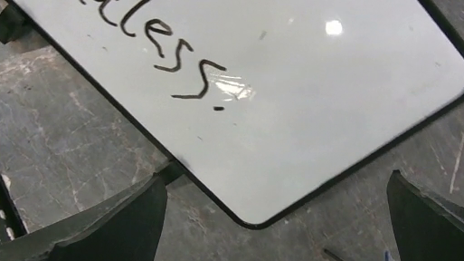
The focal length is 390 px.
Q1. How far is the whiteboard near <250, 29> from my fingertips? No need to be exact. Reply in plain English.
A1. Around 13 cm, I'd say.

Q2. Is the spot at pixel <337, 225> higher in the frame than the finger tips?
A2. No.

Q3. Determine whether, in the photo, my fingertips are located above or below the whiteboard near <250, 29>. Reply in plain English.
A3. In the photo, the fingertips are below the whiteboard near <250, 29>.

